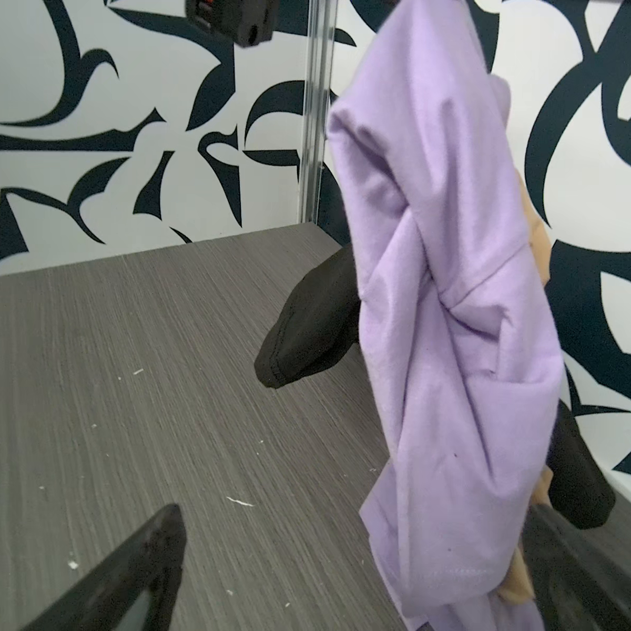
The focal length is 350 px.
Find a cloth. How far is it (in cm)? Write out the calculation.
Pixel: (459, 340)
Opposite edges: (359, 324), (547, 308)
Span in the image = √((547 - 359)² + (324 - 308)²) = 189 px
Physical span ≈ 7.5 cm
Distance from the camera = focal length × physical span / span in the image = 350 × 7.5 / 189 = 13.9 cm
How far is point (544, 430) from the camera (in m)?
0.141
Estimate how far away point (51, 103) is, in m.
0.468
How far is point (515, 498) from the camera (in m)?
0.146
